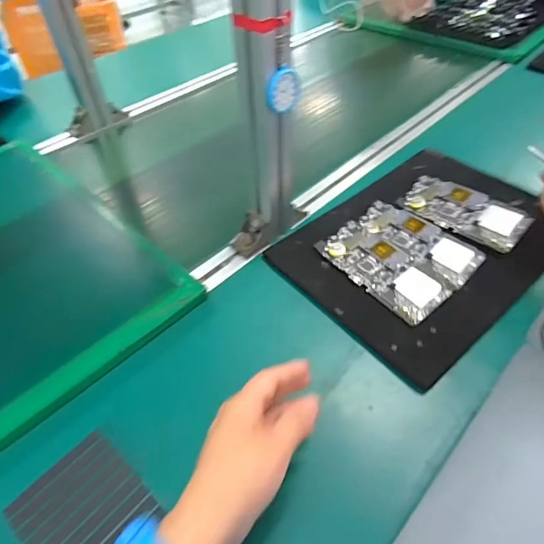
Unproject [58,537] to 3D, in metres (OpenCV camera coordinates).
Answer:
(-0.174, 0.216, 0.325)

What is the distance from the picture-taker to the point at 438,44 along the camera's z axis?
0.947 m

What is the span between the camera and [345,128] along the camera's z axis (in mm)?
1186

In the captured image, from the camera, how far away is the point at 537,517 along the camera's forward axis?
0.951 meters

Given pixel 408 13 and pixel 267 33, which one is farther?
pixel 408 13

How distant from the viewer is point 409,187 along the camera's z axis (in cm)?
58.2

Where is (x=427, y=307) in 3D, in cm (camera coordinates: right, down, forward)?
(17.0, 3.9, 44.4)

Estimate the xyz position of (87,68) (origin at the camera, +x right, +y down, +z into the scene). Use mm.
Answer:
(-305, -335, 674)

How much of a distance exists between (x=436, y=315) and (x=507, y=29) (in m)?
0.826

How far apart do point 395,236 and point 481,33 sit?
0.681 metres

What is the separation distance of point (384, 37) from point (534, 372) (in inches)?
39.52

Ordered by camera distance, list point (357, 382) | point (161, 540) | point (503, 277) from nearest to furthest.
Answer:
point (161, 540), point (357, 382), point (503, 277)

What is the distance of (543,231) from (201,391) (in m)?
0.442

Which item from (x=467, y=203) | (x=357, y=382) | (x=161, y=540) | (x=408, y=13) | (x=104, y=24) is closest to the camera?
(x=161, y=540)

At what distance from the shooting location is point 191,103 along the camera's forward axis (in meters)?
0.855

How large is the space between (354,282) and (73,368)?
12.54 inches

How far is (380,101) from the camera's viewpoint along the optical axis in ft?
3.612

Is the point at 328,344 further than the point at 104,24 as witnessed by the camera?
No

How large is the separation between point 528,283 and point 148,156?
68.1cm

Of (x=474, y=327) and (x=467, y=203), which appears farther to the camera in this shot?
(x=467, y=203)

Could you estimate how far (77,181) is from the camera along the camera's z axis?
71.6 cm

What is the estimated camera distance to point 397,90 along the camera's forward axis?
1053 millimetres

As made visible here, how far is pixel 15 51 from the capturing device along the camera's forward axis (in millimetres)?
2072
